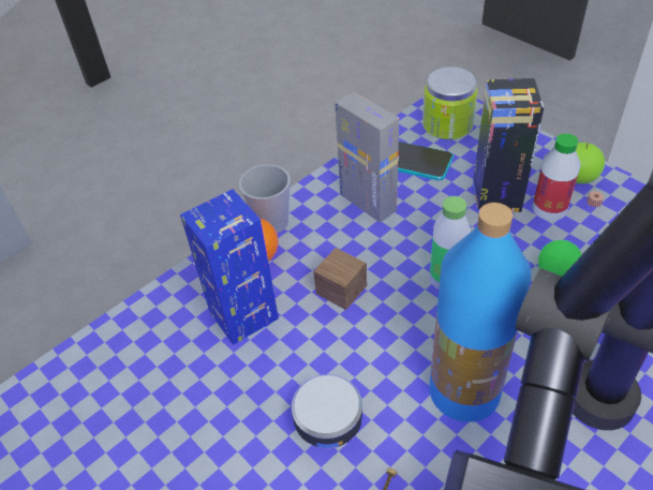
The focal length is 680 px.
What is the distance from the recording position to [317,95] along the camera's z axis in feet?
8.33

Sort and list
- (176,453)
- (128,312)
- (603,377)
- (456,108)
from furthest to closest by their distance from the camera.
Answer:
(456,108) > (128,312) > (176,453) > (603,377)

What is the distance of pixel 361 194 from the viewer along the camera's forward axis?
1.05 meters

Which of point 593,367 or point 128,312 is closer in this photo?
point 593,367

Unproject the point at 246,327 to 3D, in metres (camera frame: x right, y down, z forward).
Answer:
(-0.108, 0.110, 0.914)

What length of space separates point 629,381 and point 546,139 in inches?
20.84

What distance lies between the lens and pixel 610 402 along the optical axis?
79.1 centimetres

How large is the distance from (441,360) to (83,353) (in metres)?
0.49

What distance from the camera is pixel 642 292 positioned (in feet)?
2.02

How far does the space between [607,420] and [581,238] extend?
0.31 metres

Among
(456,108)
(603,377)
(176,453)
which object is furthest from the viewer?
(456,108)

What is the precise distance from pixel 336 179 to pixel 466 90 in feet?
0.85

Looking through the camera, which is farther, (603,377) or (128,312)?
(128,312)

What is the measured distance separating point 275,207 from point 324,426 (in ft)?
1.14

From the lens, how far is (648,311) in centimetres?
64.0

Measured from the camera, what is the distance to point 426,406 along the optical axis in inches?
33.23

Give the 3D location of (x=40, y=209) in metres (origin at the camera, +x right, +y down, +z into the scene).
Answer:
(-0.927, -0.115, 2.206)

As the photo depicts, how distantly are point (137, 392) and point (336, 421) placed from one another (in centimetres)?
26.8

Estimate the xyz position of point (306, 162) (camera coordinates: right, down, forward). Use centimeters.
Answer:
(-6.8, -27.6, 228.7)

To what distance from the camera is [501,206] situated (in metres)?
0.63

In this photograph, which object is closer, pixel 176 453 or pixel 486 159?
pixel 176 453

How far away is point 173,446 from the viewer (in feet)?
2.71

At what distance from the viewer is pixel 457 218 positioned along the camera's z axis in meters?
0.87
